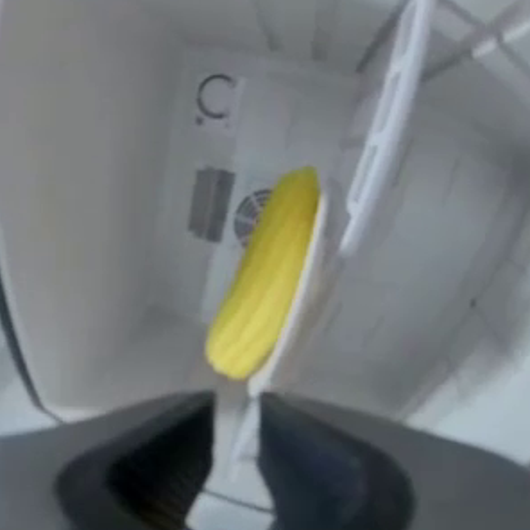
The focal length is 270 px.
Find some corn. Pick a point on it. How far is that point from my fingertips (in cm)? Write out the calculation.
Where the fingertips would meet: at (214, 390), depth ≈ 10.7 cm
Corn: at (264, 276), depth ≈ 15.9 cm
Forward = object depth − fingertip depth = 15.9 − 10.7 = 5.2 cm
Right of the fingertips ≈ 2.6 cm
Down from the fingertips ≈ -4.5 cm
Straight-line distance = √(forward² + right² + down²) = √(5.2² + 2.6² + (-4.5)²) = 7.4 cm
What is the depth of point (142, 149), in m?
0.250
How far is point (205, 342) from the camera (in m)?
0.358
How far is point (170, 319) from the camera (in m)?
0.381
